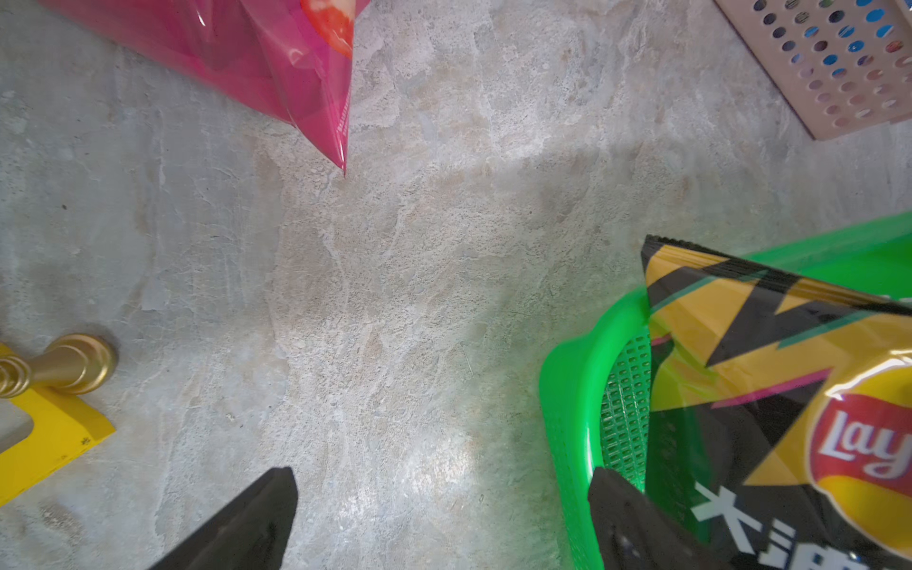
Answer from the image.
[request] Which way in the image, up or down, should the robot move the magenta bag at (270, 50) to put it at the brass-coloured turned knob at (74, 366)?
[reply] Down
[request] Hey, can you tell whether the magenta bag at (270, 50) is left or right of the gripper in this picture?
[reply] Left
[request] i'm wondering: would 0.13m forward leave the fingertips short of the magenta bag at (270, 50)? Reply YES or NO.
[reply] NO
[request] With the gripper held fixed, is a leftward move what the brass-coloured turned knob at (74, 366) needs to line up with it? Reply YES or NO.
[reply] NO
